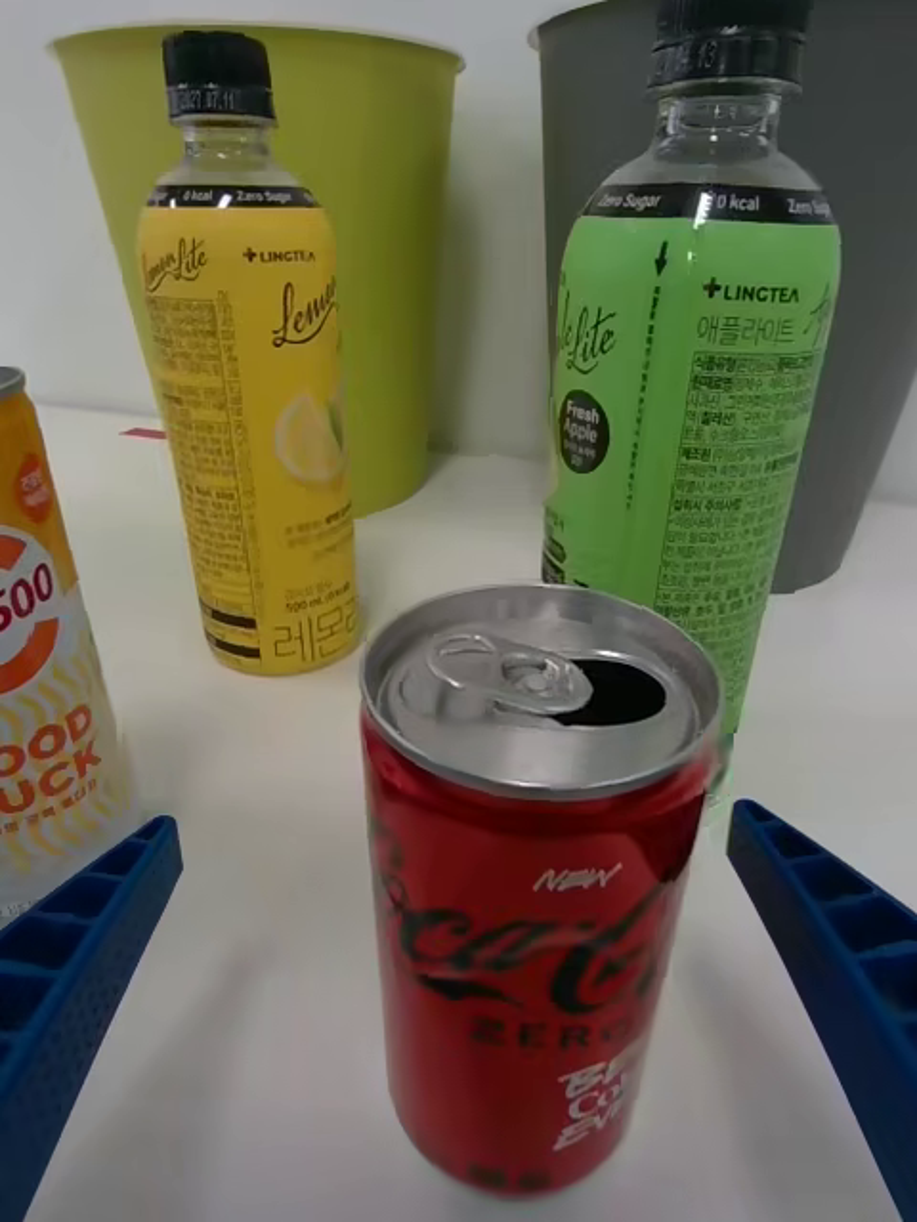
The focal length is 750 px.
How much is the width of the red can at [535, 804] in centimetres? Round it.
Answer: about 4cm
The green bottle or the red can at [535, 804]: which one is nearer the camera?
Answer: the red can
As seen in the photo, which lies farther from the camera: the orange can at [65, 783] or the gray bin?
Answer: the gray bin
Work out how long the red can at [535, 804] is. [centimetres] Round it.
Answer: about 11cm
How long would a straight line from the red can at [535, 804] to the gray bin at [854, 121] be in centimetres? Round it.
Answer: about 28cm
